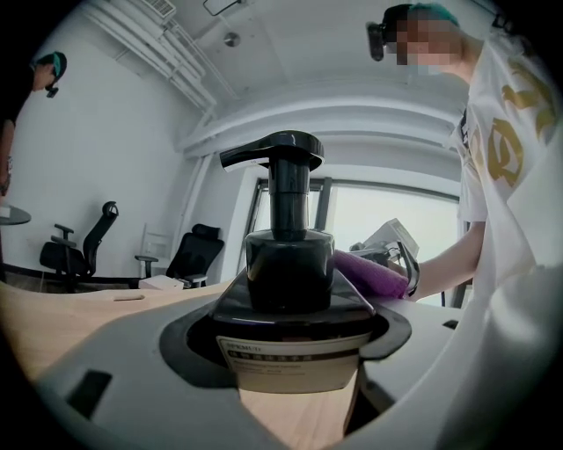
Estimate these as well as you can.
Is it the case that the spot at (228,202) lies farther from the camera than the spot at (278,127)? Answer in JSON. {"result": true}
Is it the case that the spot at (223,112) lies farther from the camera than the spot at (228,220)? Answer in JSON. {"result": true}
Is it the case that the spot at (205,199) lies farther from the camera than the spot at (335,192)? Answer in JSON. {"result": true}
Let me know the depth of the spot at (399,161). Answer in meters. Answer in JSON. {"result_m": 0.87}
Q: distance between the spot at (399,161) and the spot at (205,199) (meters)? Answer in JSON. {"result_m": 2.21}
